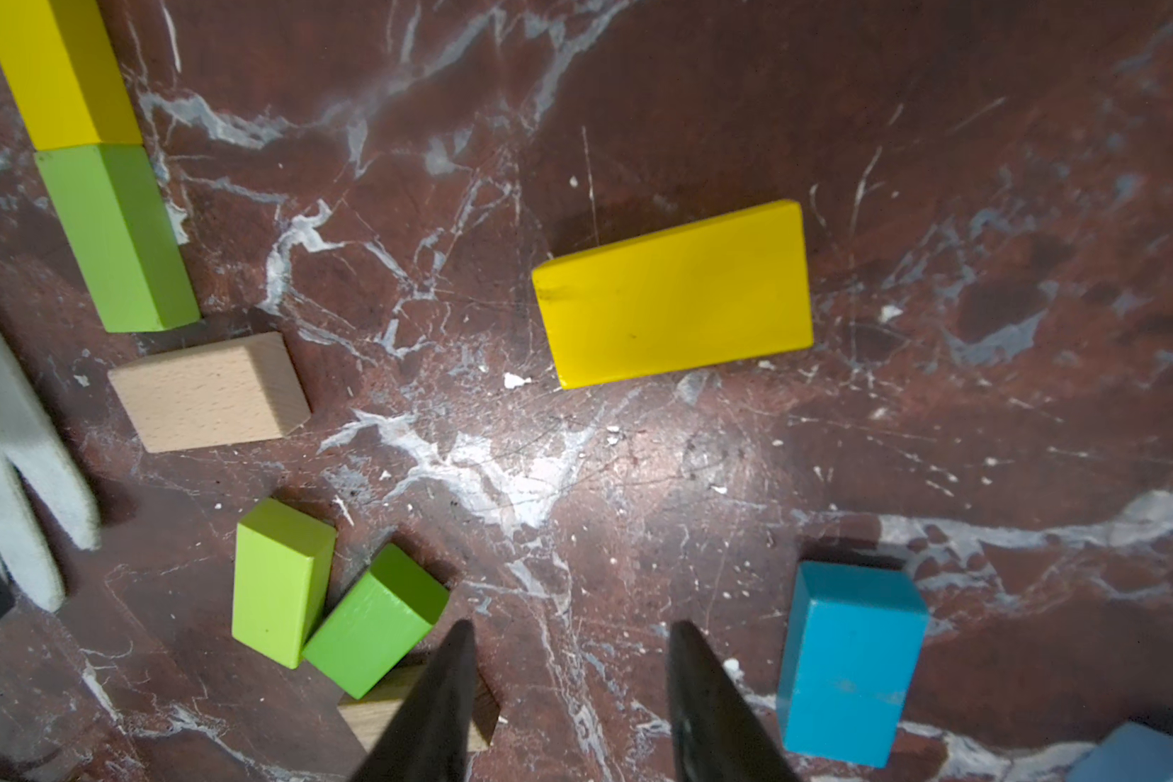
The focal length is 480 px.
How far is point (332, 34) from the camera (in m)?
0.119
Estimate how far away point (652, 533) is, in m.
0.151
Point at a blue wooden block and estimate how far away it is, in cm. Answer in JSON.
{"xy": [861, 617], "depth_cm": 12.9}
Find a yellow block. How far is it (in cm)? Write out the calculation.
Pixel: (695, 295)
Edge pixels: (543, 320), (807, 271)
Apparent size = sqrt((807 - 543)^2 + (320 - 271)^2) = 269 px
Physical size ≈ 6.0 cm
Depth = focal length * physical size / apparent size = 480 * 6.0 / 269 = 10.7 cm
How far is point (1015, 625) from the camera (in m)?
0.137
